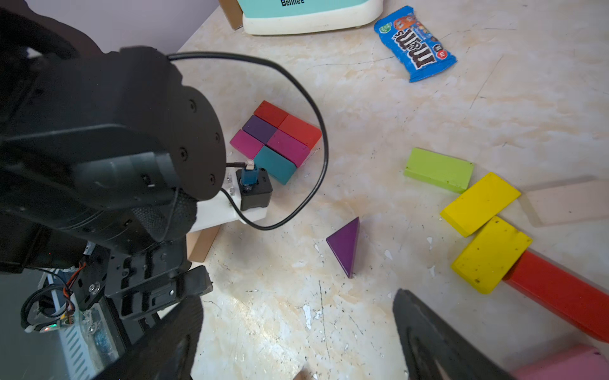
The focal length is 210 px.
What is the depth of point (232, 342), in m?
0.242
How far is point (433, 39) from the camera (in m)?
0.297
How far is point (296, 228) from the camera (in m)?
0.272
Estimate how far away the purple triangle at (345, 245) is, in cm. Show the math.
Real size ≈ 2.8 cm
Opposite edges: (328, 244), (356, 247)
Size in the image = √((356 - 328)² + (247 - 244)²) = 28 px
Distance from the camera = focal length · real size / size in the image = 210 · 2.8 / 28 = 21.0 cm
